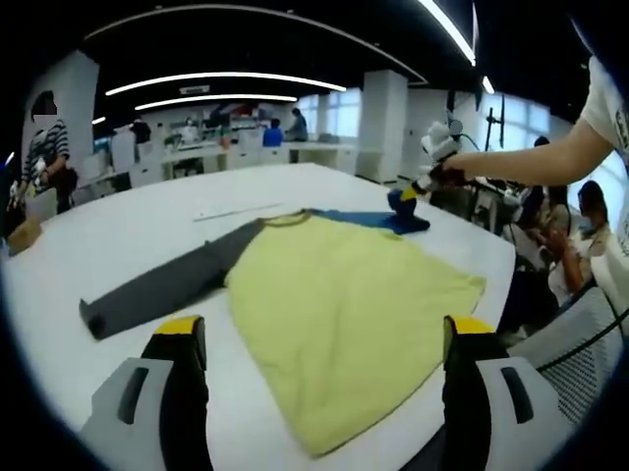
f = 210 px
Out of the spot at pixel (x=309, y=336) and the spot at pixel (x=214, y=121), which is closer in?
Answer:
spot at pixel (x=309, y=336)
distance camera the spot at pixel (x=367, y=321)
Measure in cm. Leave out the unit.
Answer:
23.5
Need depth of the spot at pixel (x=437, y=299) from the camera. Measure in cm. Leave out the unit.
Answer:
26.7
I'd like to know which is nearer the camera: the spot at pixel (x=189, y=119) or the spot at pixel (x=281, y=176).
Answer:
spot at pixel (x=281, y=176)
